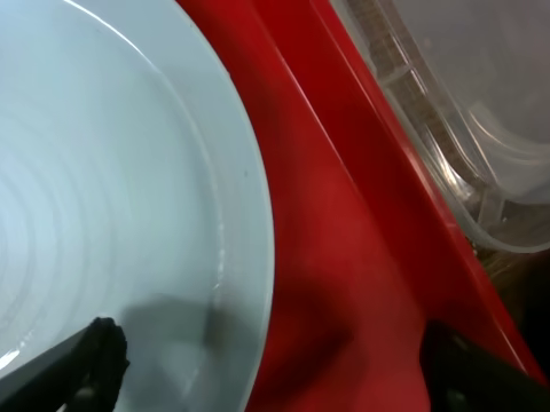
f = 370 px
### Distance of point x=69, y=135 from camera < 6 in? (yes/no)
yes

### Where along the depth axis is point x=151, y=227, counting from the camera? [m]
About 0.101 m.

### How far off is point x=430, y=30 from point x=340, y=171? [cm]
Around 5.7 cm, point to point.

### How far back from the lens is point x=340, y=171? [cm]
About 11.6 cm from the camera.

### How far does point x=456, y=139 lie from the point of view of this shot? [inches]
Roughly 4.7 in.

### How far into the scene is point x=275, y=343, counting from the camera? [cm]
It's roughly 10.8 cm from the lens.

